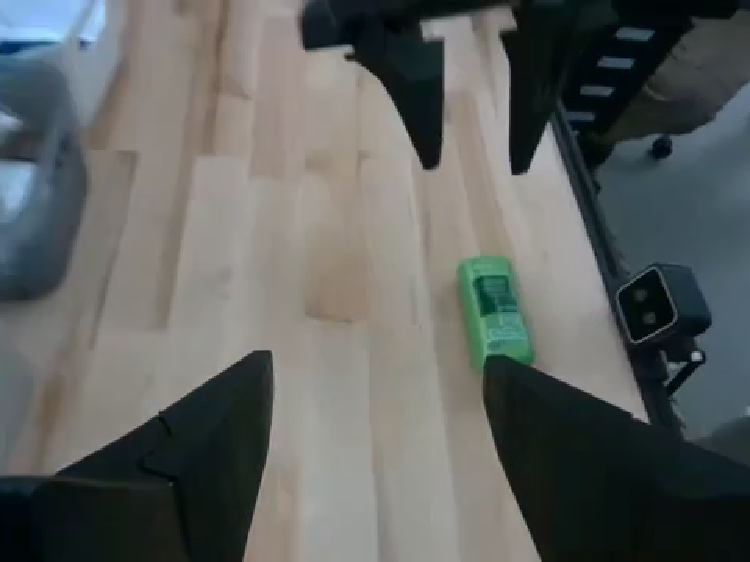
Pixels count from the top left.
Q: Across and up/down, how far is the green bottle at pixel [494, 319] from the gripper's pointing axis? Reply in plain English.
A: It's 9.3 centimeters right and 7.7 centimeters down.
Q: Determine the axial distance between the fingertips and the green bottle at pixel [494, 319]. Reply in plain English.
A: 20.6 centimeters.
